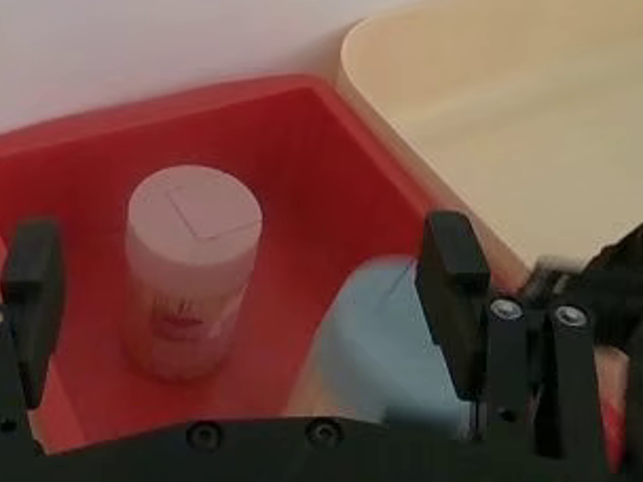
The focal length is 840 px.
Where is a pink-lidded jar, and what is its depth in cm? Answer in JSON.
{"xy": [193, 220], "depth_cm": 30.7}
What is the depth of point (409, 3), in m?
0.439
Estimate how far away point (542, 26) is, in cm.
50.5
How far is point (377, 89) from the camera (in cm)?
45.5
